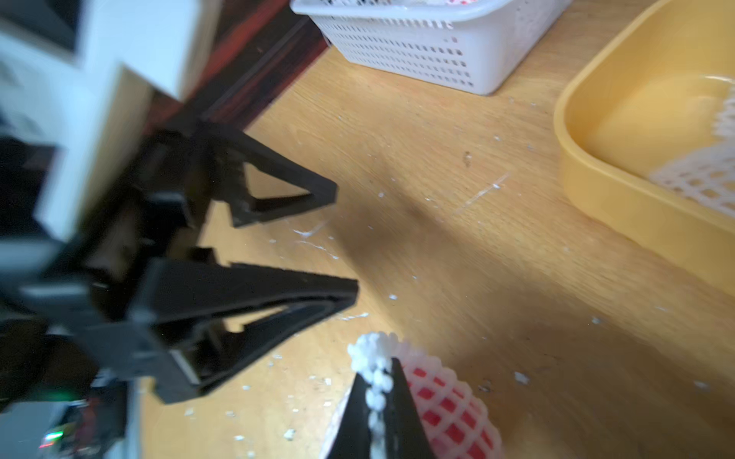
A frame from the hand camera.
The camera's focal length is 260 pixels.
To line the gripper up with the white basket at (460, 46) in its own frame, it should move 8cm to the right and 12cm up.
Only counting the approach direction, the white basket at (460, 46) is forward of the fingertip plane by 21cm.
